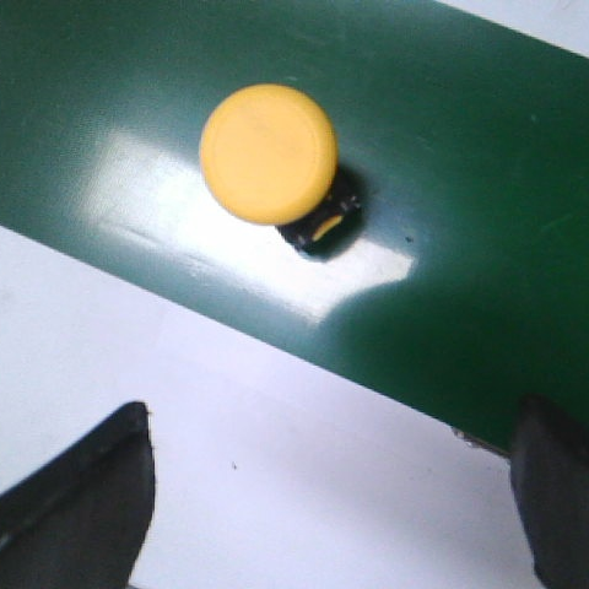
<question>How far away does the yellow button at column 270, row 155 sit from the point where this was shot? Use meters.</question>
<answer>0.161 meters</answer>
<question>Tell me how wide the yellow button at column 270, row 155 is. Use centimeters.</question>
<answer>3.8 centimeters</answer>
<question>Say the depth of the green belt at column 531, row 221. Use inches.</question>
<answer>9.0 inches</answer>
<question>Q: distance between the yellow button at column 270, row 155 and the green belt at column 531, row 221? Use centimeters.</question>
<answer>11.5 centimeters</answer>
